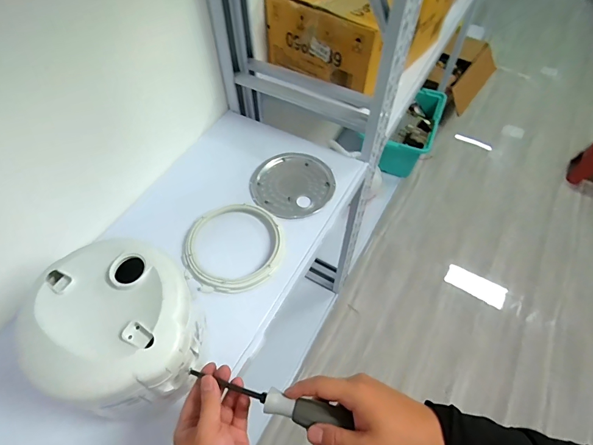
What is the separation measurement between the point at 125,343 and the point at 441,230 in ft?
5.768

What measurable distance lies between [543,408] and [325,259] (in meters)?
1.087

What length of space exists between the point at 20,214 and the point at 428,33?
3.646ft

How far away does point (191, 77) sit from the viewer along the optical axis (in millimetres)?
831

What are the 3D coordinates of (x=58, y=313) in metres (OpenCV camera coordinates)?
(-0.287, 0.110, 0.409)

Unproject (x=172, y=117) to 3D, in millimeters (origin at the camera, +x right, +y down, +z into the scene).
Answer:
(-310, -263, 861)

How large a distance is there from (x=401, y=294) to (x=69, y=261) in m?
1.517

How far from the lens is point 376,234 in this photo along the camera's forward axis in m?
1.803

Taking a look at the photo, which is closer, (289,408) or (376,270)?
(289,408)

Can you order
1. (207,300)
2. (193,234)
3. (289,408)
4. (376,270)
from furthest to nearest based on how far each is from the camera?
(376,270) → (193,234) → (207,300) → (289,408)

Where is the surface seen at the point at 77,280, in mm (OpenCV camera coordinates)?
(-286, 76, 442)

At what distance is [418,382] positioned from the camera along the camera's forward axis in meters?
1.545

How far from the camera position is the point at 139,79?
31.10 inches

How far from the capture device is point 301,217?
73.4cm

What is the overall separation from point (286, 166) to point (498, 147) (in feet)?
6.184

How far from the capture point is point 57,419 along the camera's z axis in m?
0.540

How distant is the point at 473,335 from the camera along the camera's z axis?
5.419ft

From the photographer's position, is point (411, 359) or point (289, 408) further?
point (411, 359)

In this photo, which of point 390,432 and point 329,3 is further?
point 329,3

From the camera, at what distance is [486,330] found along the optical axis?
166.1 cm

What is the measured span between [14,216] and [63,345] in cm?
51.4

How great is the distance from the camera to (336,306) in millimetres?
1694

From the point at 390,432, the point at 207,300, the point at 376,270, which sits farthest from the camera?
the point at 376,270
